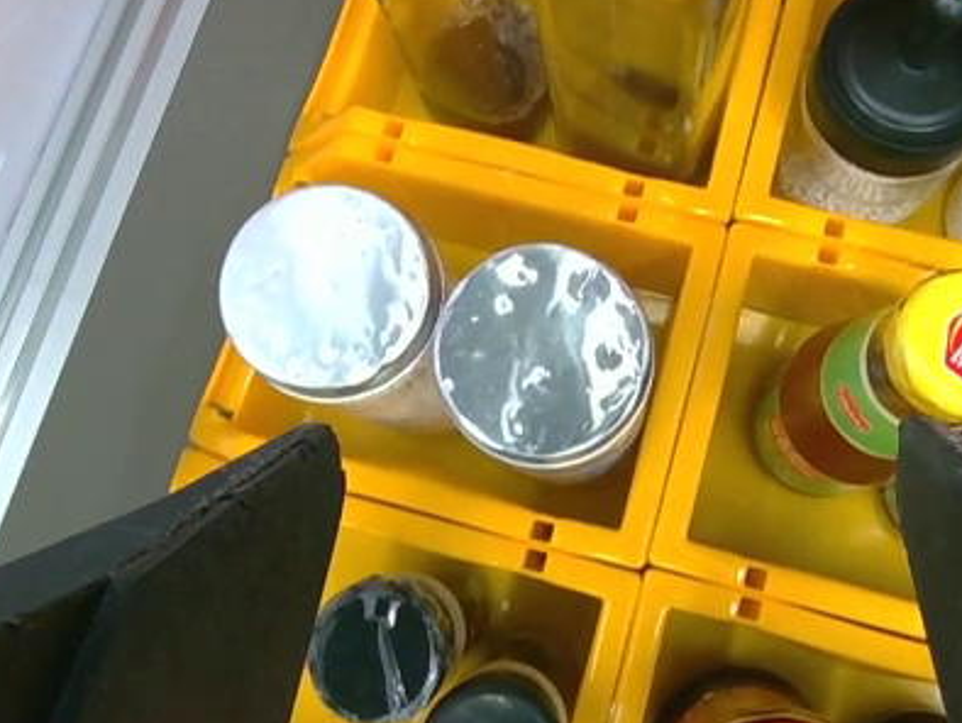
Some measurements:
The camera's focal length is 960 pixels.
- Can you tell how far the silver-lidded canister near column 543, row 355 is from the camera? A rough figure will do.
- 25 cm
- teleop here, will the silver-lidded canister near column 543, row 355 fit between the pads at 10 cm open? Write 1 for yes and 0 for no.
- 1
